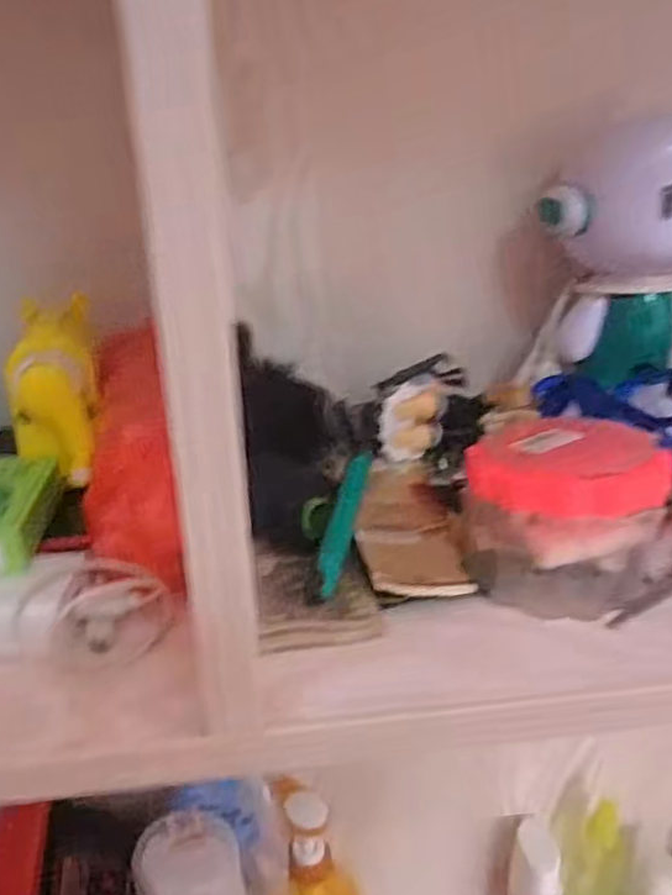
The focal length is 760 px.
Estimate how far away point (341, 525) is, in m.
0.330
